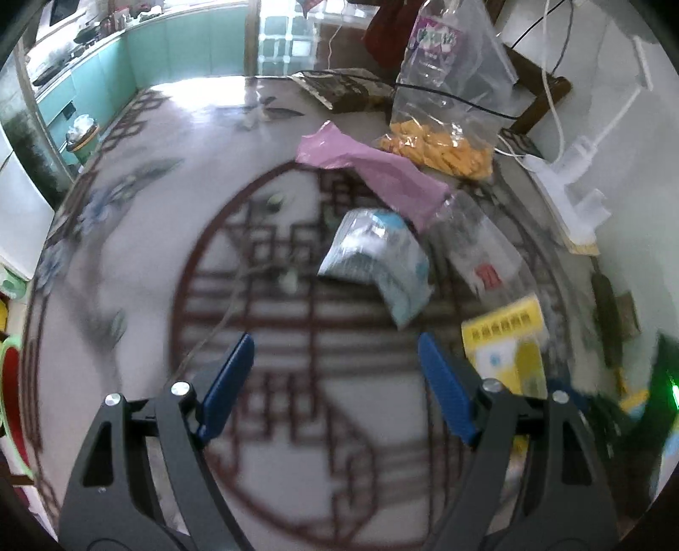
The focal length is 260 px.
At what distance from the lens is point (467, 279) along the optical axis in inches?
8.72

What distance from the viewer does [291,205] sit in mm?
238

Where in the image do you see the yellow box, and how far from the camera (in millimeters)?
[504,343], 169 millimeters

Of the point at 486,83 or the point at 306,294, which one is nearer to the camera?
the point at 306,294

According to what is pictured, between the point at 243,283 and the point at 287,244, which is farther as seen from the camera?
the point at 287,244

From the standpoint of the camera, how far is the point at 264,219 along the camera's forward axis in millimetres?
226

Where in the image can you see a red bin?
(10, 394)

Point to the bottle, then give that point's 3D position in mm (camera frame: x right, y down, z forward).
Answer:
[475, 241], at (111, -19, 191)

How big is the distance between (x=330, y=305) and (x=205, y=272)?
10.6 cm

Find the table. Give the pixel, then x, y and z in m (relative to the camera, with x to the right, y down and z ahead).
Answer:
(127,263), at (-0.193, -0.002, 0.181)

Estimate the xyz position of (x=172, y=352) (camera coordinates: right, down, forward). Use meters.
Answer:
(-0.124, 0.066, 0.159)

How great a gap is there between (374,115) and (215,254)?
0.301 meters

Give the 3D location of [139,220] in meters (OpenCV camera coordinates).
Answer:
(-0.198, -0.045, 0.202)

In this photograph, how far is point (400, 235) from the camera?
207mm

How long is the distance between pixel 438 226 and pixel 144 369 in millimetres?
276

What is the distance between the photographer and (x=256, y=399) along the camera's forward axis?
0.520ft

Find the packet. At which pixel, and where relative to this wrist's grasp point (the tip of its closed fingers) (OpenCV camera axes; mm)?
[377,258], offset (29, -40, 62)

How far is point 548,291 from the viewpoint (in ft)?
0.836

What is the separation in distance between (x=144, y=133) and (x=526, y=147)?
2.399ft

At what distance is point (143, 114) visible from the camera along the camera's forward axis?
0.280 meters

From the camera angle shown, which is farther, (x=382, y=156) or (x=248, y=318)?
(x=382, y=156)

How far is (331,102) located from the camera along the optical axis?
299 millimetres
